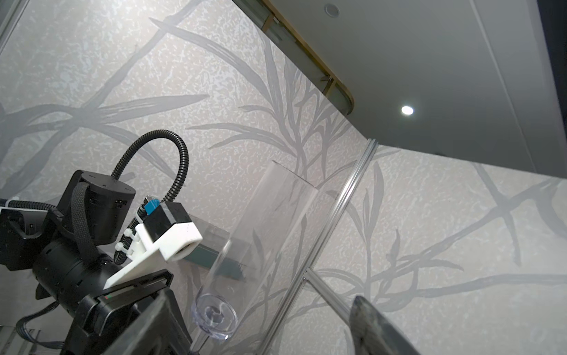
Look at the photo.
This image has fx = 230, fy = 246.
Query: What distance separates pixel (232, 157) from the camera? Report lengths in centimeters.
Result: 69.3 cm.
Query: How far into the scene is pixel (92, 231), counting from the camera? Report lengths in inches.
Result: 8.8 in.
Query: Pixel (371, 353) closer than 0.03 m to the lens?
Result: No.
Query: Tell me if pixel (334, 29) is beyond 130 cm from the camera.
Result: Yes.
